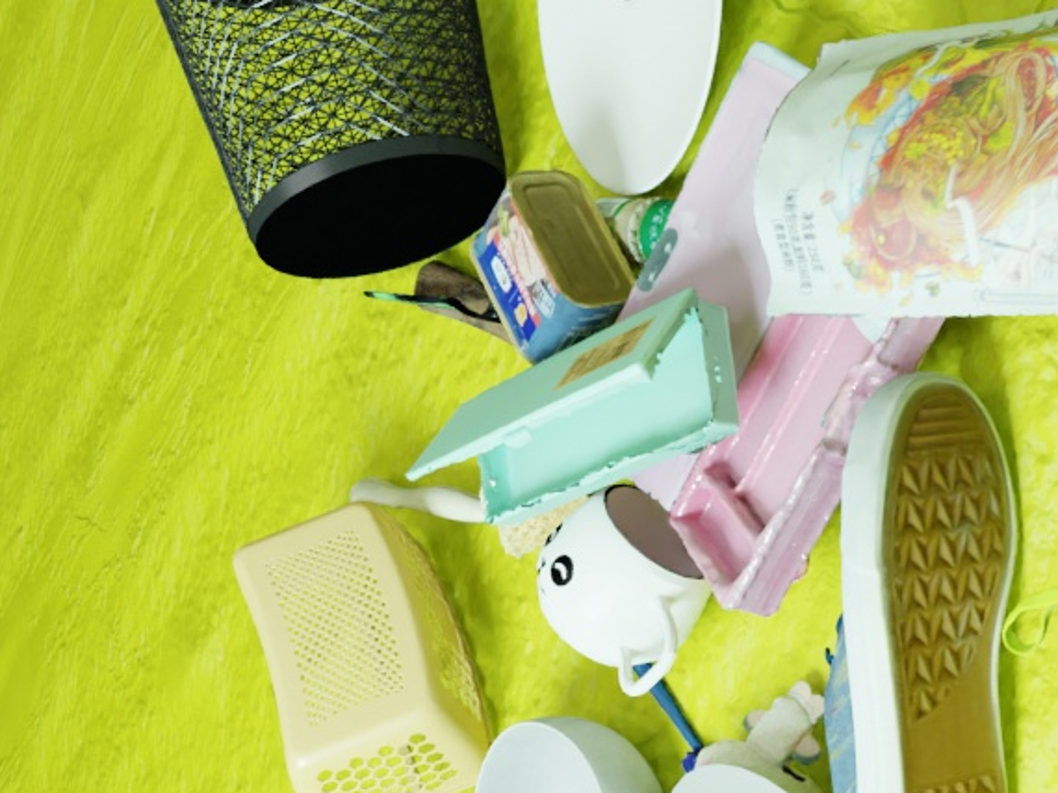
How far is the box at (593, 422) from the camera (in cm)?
85.1
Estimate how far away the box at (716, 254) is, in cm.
82.5
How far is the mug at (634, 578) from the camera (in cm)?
88.3
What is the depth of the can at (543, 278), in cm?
93.3
